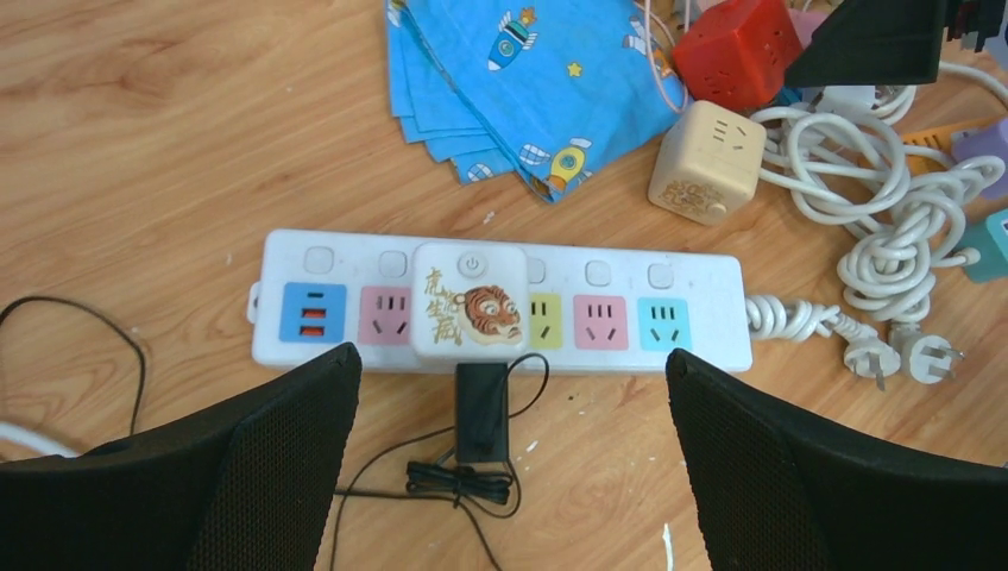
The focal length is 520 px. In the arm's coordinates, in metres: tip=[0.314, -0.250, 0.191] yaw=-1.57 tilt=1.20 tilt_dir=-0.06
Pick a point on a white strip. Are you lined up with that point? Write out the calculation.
White strip: at (36, 440)
Spot straight below the gripper: (475, 398)
Gap right in the image ≈ -0.220 m
Gap up in the image ≈ -0.026 m
Image right, in the arm's axes = (cos(yaw), sin(yaw)) = (cos(-1.57), sin(-1.57)) = (0.001, -1.000)
Image up, in the arm's axes = (-sin(yaw), cos(yaw)) = (1.000, 0.001)
Move = gap right * image right + gap up * image up = -0.220 * (0.001, -1.000) + (-0.026) * (1.000, 0.001) = (-0.026, 0.220) m
Target = tip + move = (0.314, -0.250) + (-0.026, 0.220) = (0.288, -0.030) m
Length of the move = sqrt((-0.026)^2 + 0.220^2) = 0.222 m
Lined up (within 0.02 m)? 0.222 >= 0.02, so no
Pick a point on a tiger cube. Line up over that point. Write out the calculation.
Tiger cube: at (471, 280)
Spot straight below the gripper: (475, 398)
Gap right in the image ≈ -0.006 m
Gap up in the image ≈ 0.052 m
Image right, in the arm's axes = (cos(yaw), sin(yaw)) = (cos(-1.57), sin(-1.57)) = (0.001, -1.000)
Image up, in the arm's axes = (-sin(yaw), cos(yaw)) = (1.000, 0.001)
Move = gap right * image right + gap up * image up = -0.006 * (0.001, -1.000) + 0.052 * (1.000, 0.001) = (0.052, 0.006) m
Target = tip + move = (0.314, -0.250) + (0.052, 0.006) = (0.366, -0.244) m
Length of the move = sqrt(0.052^2 + 0.006^2) = 0.052 m
Lined up already (within 0.02 m)? 0.052 >= 0.02, so no
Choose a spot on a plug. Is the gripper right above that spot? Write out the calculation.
Plug: at (928, 356)
Spot straight below the gripper: (475, 398)
Gap right in the image ≈ 0.317 m
Gap up in the image ≈ 0.046 m
Image right, in the arm's axes = (cos(yaw), sin(yaw)) = (cos(-1.57), sin(-1.57)) = (0.001, -1.000)
Image up, in the arm's axes = (-sin(yaw), cos(yaw)) = (1.000, 0.001)
Move = gap right * image right + gap up * image up = 0.317 * (0.001, -1.000) + 0.046 * (1.000, 0.001) = (0.046, -0.317) m
Target = tip + move = (0.314, -0.250) + (0.046, -0.317) = (0.360, -0.567) m
Length of the move = sqrt(0.046^2 + (-0.317)^2) = 0.320 m
Lined up (within 0.02 m)? 0.320 >= 0.02, so no
